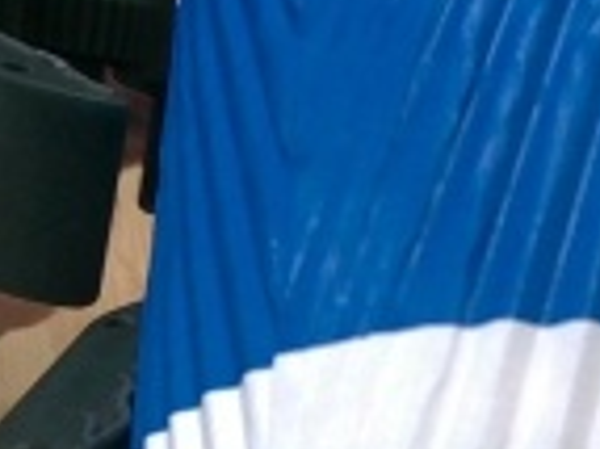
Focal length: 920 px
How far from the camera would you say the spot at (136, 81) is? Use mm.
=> Looks like 180 millimeters.
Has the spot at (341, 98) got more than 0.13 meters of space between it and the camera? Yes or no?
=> no
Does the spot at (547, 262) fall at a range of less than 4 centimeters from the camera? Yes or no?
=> no
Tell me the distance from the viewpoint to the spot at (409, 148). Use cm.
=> That's 5.8 centimeters.
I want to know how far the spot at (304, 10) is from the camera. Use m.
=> Looks like 0.065 meters.
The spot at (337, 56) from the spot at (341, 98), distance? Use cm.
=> Straight line: 0.3 centimeters.
